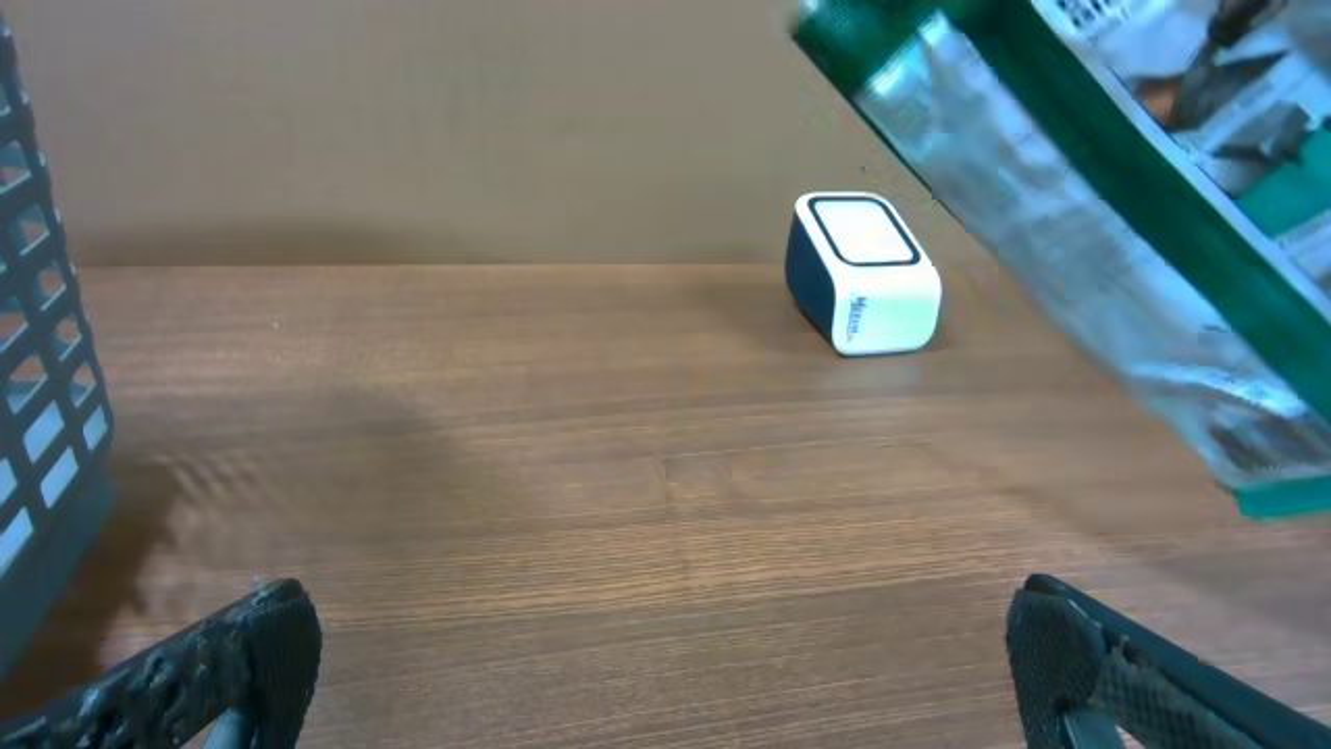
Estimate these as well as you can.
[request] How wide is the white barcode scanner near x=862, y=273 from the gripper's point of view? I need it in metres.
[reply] Looks like 0.113 m.
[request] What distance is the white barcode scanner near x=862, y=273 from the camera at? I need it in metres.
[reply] I'd say 0.479 m.
